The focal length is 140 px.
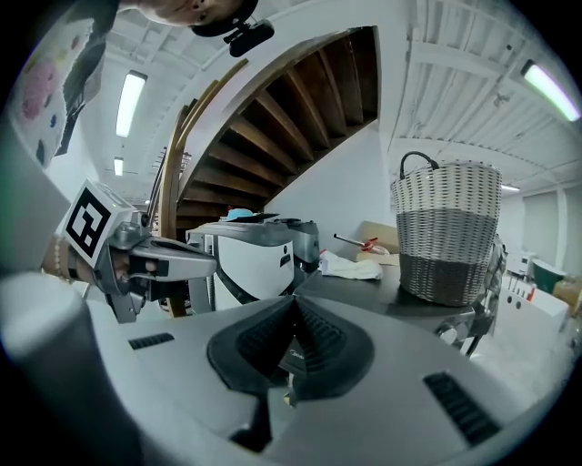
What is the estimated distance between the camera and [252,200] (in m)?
2.012

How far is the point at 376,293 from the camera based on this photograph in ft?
1.330

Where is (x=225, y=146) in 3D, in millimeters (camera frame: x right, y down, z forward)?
(-615, -720, 1015)

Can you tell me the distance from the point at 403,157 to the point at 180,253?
0.593 metres

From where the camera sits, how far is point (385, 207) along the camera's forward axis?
1548 mm

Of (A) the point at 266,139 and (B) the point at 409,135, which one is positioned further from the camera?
(B) the point at 409,135

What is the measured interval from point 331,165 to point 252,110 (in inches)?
47.38

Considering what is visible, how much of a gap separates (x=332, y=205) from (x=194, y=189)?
1.644m

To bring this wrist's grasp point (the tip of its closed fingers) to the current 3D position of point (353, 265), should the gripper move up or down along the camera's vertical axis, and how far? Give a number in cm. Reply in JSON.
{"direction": "down", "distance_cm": 11.5}

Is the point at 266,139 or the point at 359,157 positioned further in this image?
the point at 359,157

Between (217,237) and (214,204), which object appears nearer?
(217,237)

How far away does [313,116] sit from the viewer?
106.7 centimetres

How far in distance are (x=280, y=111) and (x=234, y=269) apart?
1256 mm

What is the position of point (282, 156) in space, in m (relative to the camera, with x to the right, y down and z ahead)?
(-0.149, -0.846, 1.468)

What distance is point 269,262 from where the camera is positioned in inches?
27.12

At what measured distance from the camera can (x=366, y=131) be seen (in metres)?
1.497

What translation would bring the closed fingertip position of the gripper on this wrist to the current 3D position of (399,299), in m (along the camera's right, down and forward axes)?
(0.337, 0.171, 0.235)

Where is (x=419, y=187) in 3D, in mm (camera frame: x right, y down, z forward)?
(377, -128, 320)

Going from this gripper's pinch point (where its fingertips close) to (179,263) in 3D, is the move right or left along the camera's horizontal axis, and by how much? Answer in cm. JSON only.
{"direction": "left", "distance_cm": 11.9}

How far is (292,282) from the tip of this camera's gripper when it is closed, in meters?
0.913

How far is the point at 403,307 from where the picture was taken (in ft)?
0.992

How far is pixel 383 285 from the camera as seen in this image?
461 mm

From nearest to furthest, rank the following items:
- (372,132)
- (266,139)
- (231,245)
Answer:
(231,245), (266,139), (372,132)

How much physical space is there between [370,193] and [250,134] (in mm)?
1509

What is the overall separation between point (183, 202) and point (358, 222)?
6.966ft

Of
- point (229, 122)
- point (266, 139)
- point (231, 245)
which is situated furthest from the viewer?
point (266, 139)

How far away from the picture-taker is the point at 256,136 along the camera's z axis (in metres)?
1.062
